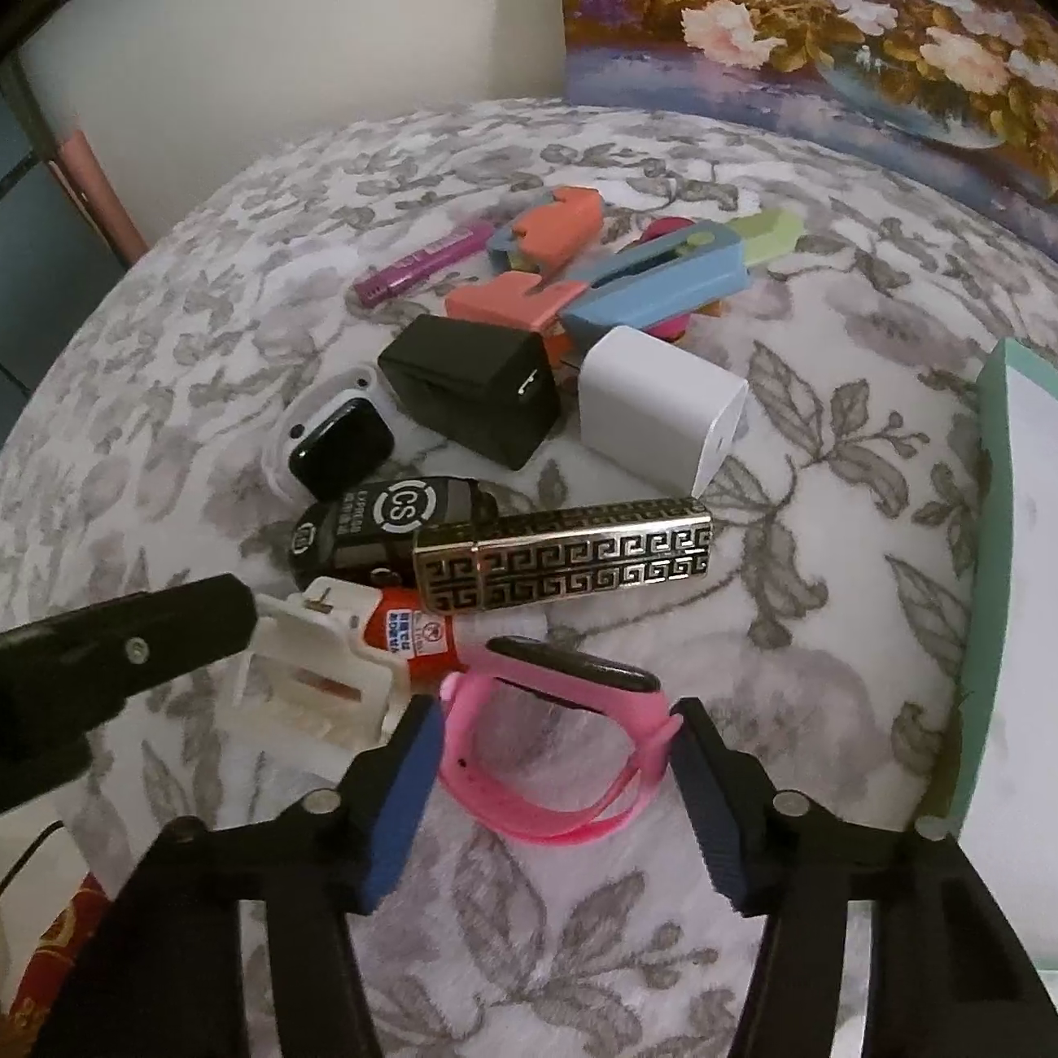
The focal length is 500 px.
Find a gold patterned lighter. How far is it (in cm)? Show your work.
Position in the image: (544, 556)
Edge pixels: (415, 573), (711, 535)
Size in pixels = √((711 − 415)² + (573 − 535)²) = 298 px
True size ≈ 7.9 cm
Depth = focal length × true size ÷ size in pixels = 500 × 7.9 ÷ 298 = 13.3 cm
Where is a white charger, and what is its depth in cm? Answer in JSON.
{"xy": [657, 409], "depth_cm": 12.6}
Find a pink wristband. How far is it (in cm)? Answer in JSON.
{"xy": [503, 810], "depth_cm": 12.2}
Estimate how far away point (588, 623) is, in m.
0.145
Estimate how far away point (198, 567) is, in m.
0.174
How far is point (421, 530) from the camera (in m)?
0.127
